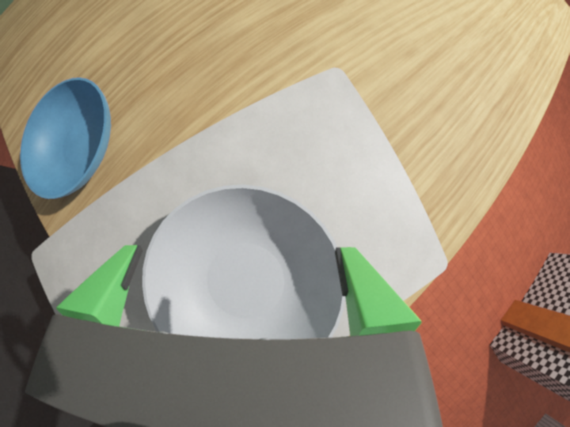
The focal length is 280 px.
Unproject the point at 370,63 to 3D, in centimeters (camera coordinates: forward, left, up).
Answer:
(30.0, -10.4, 18.4)

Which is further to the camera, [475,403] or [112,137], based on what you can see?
[475,403]

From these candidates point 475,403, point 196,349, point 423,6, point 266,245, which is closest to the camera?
point 196,349

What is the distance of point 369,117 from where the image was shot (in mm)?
296

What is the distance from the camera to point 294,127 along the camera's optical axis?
0.958 feet

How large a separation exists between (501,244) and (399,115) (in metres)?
1.30

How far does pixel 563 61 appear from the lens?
32.8cm

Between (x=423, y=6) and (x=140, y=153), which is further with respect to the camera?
(x=423, y=6)

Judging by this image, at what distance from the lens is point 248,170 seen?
28.8 centimetres

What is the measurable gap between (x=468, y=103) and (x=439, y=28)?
12.5 cm

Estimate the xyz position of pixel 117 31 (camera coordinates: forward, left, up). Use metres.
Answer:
(0.287, 0.235, 0.257)

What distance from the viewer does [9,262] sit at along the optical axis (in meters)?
0.46

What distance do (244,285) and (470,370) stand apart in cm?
151.1

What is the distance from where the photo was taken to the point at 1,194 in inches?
21.76

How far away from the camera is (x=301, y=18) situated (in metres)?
0.30

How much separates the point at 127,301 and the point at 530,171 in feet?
6.01

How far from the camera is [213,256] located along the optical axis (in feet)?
0.92
